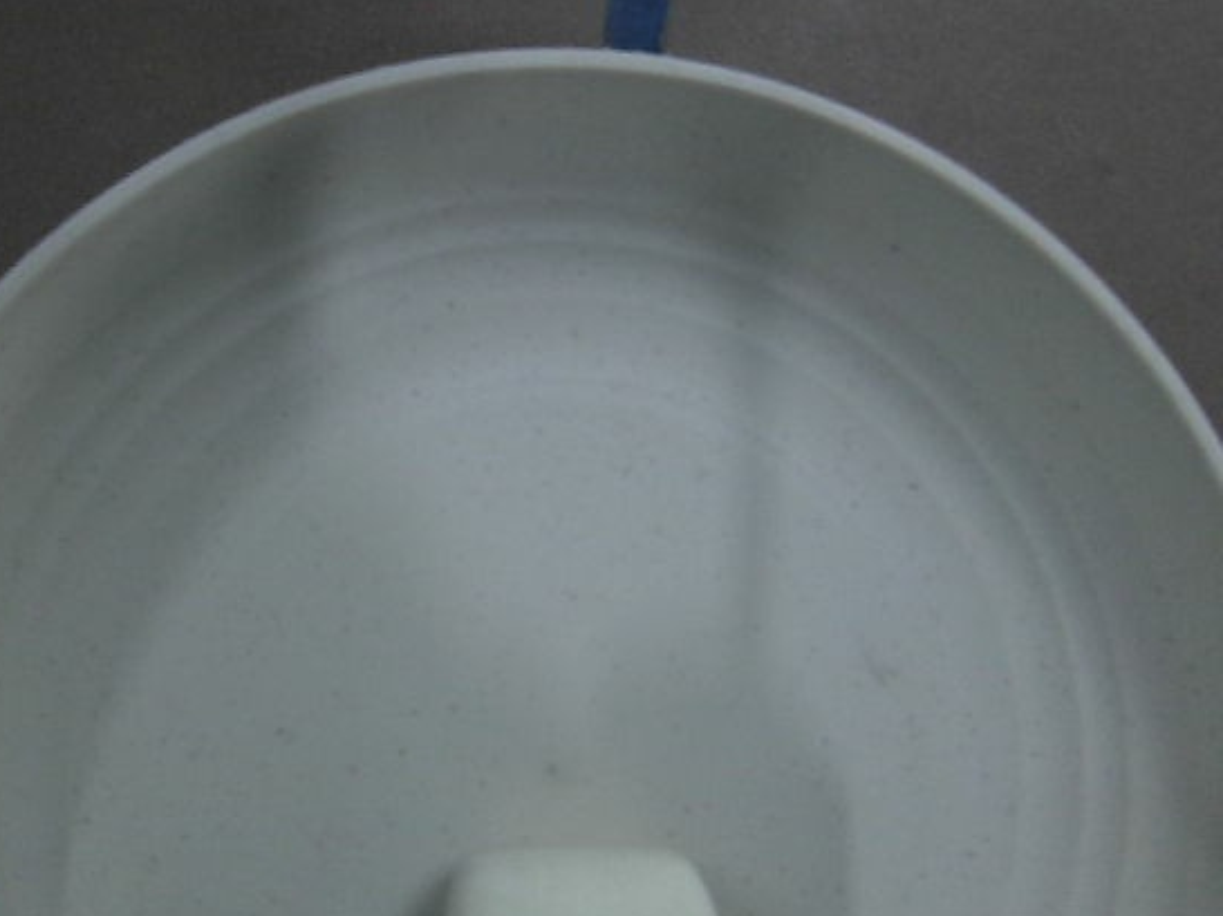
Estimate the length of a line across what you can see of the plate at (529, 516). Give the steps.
Physical size ≈ 11.9 cm
Opposite edges: (506, 52), (506, 901)
Apparent size = 901 − 52 = 849 px
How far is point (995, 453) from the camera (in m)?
0.164
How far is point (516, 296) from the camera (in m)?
0.165
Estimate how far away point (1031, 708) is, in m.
0.167
